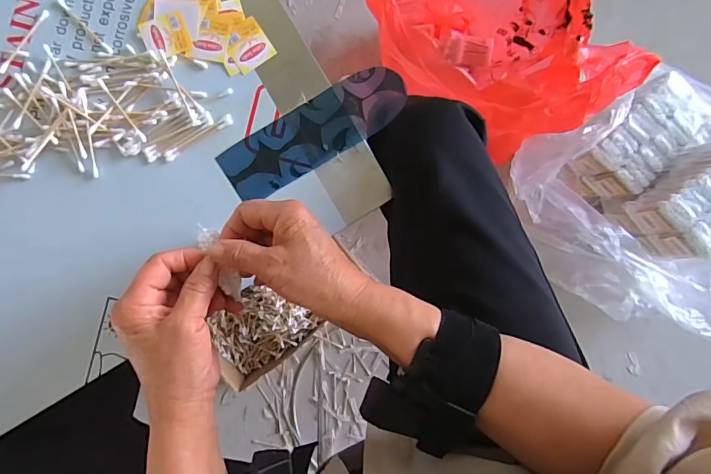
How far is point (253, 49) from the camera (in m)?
0.414
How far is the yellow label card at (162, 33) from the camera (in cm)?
41.1
